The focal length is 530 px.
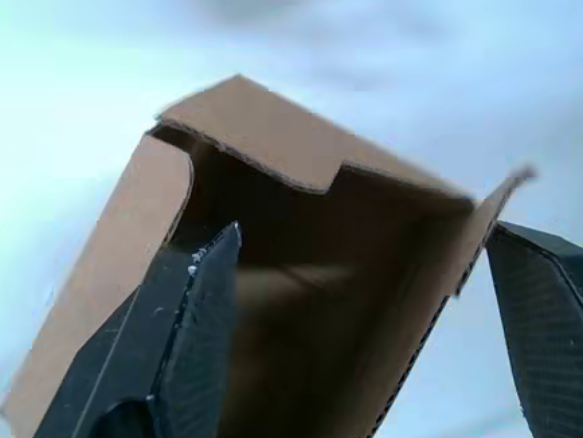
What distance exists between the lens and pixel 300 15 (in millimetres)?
189

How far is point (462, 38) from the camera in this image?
206 mm

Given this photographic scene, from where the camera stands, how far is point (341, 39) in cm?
19.4

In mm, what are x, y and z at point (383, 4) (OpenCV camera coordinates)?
(35, -82, 198)

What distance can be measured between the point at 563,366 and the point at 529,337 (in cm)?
1.2

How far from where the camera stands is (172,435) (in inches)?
2.49

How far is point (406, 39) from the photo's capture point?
201 millimetres

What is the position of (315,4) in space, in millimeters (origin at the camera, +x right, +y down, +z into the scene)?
(9, -79, 191)

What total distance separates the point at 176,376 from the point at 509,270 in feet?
0.19

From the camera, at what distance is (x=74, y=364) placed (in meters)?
0.06

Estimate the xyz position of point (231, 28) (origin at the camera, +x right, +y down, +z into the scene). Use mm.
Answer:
(-21, -67, 184)

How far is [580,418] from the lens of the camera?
2.56 inches

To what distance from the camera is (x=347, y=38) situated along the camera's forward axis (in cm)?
19.4

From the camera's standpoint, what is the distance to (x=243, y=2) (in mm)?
186
